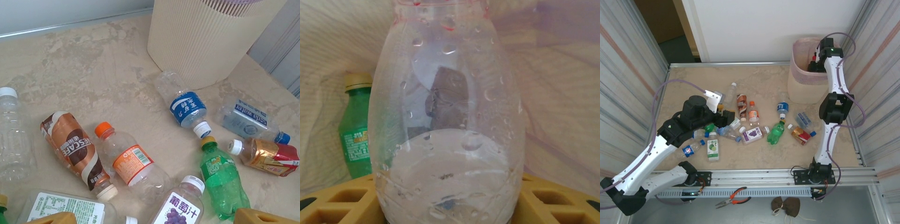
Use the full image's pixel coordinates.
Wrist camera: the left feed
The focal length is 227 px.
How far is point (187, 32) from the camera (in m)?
0.44
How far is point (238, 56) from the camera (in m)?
0.53
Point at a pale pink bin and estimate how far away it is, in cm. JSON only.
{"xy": [200, 40], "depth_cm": 43.6}
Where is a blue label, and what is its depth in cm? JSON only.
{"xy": [187, 109], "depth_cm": 44.2}
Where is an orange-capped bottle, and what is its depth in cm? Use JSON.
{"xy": [131, 162], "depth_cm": 35.2}
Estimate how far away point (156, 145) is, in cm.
44.8
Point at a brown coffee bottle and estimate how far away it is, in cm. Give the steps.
Location: (72, 148)
Opposite edges: (51, 114), (109, 199)
Size in the image = √((109 - 51)² + (199 - 114)²) = 103 px
Physical size ≈ 16.2 cm
Depth = focal length × physical size / size in the image = 227 × 16.2 / 103 = 35.7 cm
